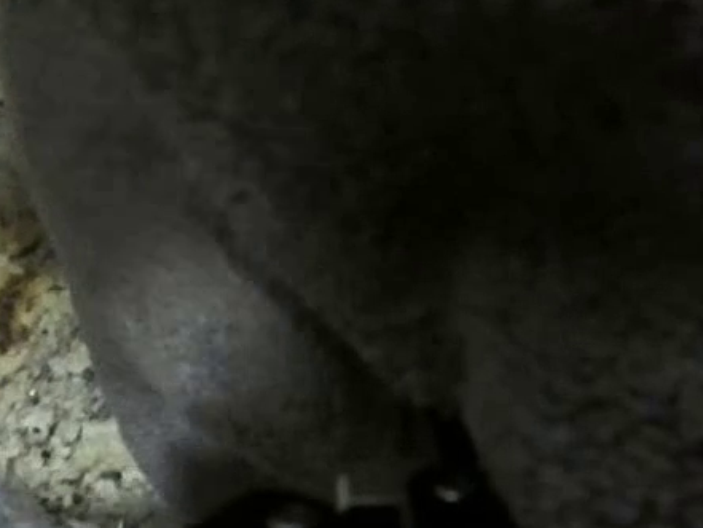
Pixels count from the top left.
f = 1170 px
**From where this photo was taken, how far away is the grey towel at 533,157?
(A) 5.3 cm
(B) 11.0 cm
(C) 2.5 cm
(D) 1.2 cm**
B

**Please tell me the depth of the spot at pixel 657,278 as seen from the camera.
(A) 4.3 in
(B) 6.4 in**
A

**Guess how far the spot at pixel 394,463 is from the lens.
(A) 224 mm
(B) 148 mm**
B

